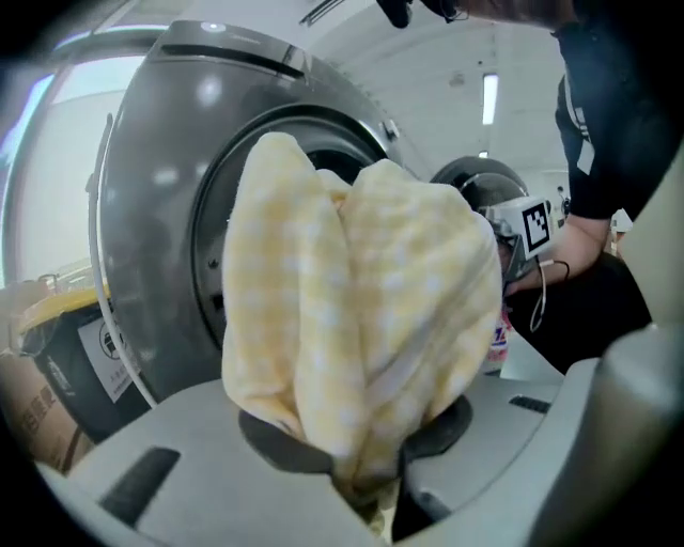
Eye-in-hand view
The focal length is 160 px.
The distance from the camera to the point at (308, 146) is 171 mm.
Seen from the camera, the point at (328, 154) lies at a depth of 209 mm.
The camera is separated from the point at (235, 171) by 115 mm.
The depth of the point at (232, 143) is 98 mm.
